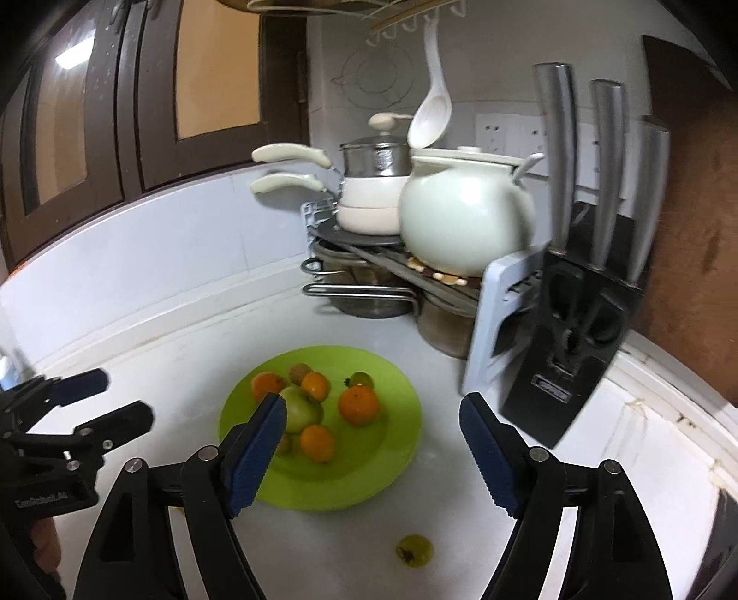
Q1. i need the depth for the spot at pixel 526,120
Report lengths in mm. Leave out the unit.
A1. 292

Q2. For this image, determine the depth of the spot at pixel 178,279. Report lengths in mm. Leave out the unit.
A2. 429

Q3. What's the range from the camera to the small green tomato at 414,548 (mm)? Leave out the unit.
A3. 160

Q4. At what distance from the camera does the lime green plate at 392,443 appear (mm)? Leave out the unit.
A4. 255

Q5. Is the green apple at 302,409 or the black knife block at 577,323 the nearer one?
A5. black knife block

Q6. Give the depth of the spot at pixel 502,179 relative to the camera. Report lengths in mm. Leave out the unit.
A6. 220

